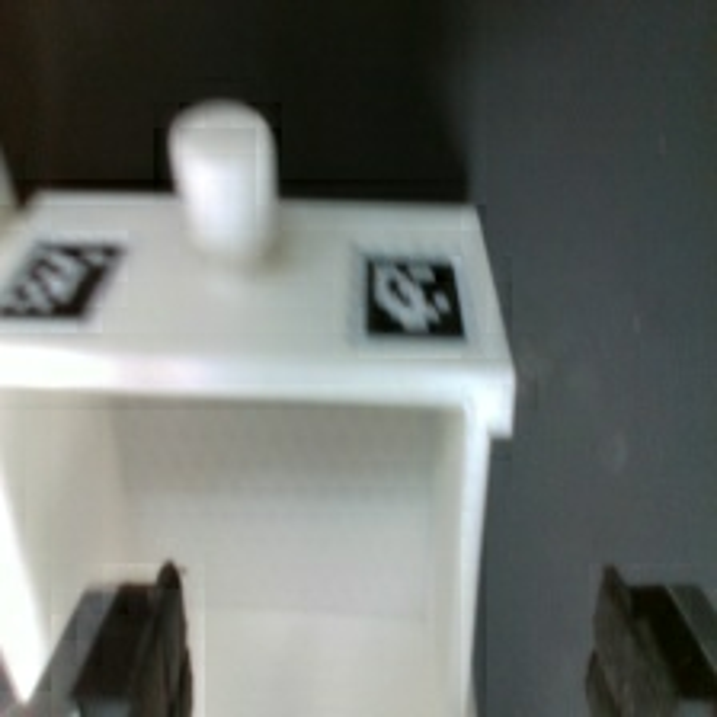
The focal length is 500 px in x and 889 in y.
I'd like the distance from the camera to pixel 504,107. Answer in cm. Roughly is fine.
12 centimeters

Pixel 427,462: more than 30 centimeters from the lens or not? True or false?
False

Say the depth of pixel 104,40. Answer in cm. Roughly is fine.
12 centimeters

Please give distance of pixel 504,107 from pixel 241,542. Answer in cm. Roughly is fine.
11 centimeters

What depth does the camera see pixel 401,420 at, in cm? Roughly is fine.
15 centimeters

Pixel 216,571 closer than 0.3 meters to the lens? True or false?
True

